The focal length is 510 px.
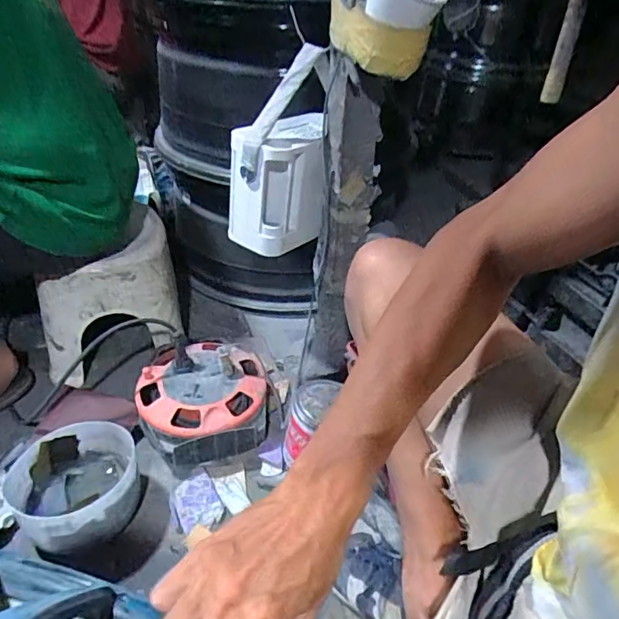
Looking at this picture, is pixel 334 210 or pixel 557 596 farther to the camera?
pixel 334 210

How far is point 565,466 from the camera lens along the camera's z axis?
39.2 cm

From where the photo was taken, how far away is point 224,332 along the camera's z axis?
104.6cm

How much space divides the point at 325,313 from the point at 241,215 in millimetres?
214

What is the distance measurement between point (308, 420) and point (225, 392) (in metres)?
0.149

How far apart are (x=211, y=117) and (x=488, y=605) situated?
81.3 centimetres

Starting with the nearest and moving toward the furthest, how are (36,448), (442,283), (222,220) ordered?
(442,283) → (36,448) → (222,220)

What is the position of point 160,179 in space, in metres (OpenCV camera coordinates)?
(-0.333, -0.290, 1.144)

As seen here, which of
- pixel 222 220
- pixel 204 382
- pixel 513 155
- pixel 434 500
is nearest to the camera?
pixel 434 500

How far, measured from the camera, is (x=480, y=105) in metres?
1.545

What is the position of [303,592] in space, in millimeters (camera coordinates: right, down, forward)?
(-3, 168, 305)

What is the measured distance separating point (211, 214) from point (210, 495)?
52.3cm

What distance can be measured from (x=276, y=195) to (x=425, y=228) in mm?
1009

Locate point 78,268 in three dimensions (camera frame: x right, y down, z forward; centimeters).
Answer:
(-35.2, -6.3, 78.5)

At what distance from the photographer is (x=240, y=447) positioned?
0.795 m

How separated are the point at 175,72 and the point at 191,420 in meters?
0.569

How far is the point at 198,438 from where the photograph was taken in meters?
0.745

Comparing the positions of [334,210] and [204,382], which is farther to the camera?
[204,382]

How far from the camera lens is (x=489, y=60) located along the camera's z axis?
1482mm

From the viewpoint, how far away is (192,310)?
108.7 centimetres

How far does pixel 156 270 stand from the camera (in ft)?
2.811

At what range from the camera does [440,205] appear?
1.601 m

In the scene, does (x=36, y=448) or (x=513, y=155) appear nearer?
(x=36, y=448)
